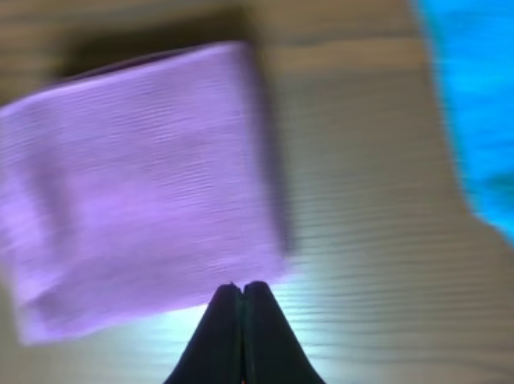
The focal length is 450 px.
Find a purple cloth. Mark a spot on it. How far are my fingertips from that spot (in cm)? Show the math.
Where the fingertips would meet: pixel (235, 317), depth ≈ 9.5 cm
Purple cloth: pixel (121, 216), depth ≈ 22.7 cm
Ahead = object depth − fingertip depth = 22.7 − 9.5 = 13.2 cm
Right of the fingertips ≈ -5.8 cm
Down from the fingertips ≈ -0.2 cm
Straight-line distance = √(ahead² + right² + down²) = √(13.2² + (-5.8)² + (-0.2)²) = 14.4 cm
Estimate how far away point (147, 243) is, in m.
0.23
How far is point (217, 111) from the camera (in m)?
0.22
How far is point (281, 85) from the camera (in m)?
0.23
